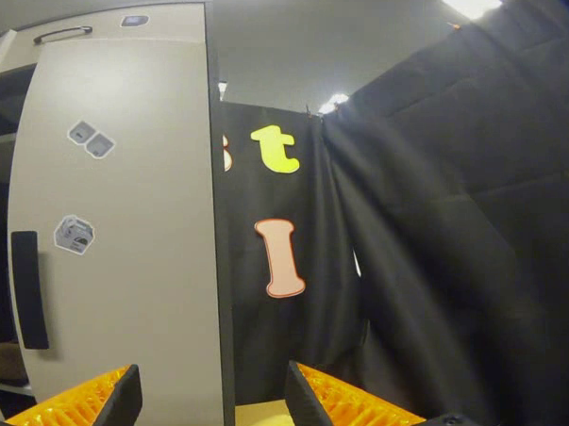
[request] distance from camera to the spot at pixel column 358, row 347, in cm? No need to be exact. Number only.
[reply] 112
[request] distance from camera to the spot at pixel column 412, row 269, in cm? No need to be exact. Number only.
[reply] 91
[request] distance from camera to the spot at pixel column 362, row 209, in cm? No need to be exact. Number only.
[reply] 119
[request] distance from camera to the spot at pixel column 162, row 256, in cm? No need to be exact. Number only.
[reply] 30
[request] distance from camera to the spot at pixel column 359, row 158, in cm? No need to be exact. Number only.
[reply] 121
[request] distance from camera to the spot at pixel column 417, row 366, in cm? No need to be exact. Number only.
[reply] 79
[request] Determine the distance from the spot at pixel column 362, row 209 to the spot at pixel column 212, row 308. (Unit: cm) No need to be exact. Number only.
[reply] 97
